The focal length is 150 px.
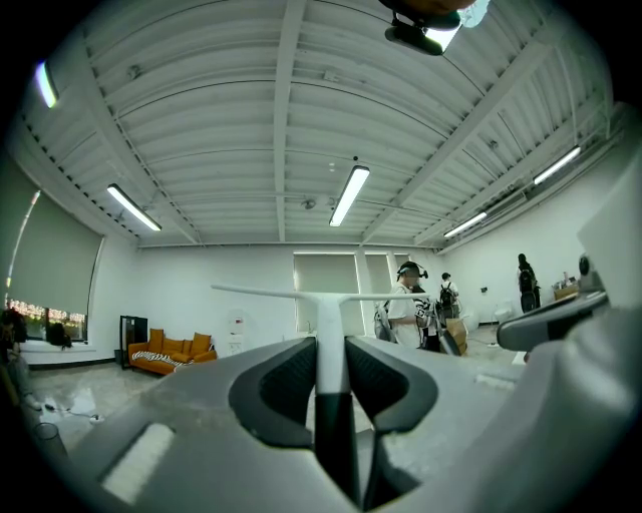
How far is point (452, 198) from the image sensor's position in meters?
2.198

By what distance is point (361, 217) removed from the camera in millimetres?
2784

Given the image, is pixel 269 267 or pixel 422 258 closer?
pixel 269 267

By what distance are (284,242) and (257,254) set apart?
62.7 cm

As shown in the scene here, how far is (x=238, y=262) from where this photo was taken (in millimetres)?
2812

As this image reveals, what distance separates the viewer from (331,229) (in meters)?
3.113

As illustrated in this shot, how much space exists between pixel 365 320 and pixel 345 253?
1.574 m

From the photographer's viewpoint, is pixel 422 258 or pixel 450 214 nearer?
pixel 450 214

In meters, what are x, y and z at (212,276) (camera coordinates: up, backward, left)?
(-0.310, -2.567, 2.226)

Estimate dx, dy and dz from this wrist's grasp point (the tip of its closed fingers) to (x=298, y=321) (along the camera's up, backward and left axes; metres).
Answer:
(-1.121, -2.660, 0.523)

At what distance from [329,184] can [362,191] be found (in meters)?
0.525

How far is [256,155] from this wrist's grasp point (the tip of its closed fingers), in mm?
1883

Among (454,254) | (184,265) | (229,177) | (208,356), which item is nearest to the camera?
(229,177)

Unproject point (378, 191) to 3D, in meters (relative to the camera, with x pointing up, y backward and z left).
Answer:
(1.041, -2.105, -0.809)

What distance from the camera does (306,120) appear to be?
1.087 metres

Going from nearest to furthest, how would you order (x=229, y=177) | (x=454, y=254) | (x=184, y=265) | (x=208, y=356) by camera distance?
(x=229, y=177) < (x=208, y=356) < (x=184, y=265) < (x=454, y=254)

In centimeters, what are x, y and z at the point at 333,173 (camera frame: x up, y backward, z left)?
(109.5, -175.1, -10.5)

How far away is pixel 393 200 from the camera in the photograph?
2271mm

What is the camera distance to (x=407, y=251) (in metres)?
3.884

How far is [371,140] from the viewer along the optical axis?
1.317m

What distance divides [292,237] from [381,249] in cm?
227.1

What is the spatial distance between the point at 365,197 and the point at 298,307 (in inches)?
91.22

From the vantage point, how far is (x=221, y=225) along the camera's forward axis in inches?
97.44

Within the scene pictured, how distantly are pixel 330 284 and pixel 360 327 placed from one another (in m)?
1.144

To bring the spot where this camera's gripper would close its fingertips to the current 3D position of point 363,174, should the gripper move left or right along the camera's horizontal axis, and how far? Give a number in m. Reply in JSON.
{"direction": "right", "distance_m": 0.389}

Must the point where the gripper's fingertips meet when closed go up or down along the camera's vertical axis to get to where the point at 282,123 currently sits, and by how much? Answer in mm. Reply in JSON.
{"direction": "up", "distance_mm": 1214}

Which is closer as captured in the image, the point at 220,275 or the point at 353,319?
the point at 220,275
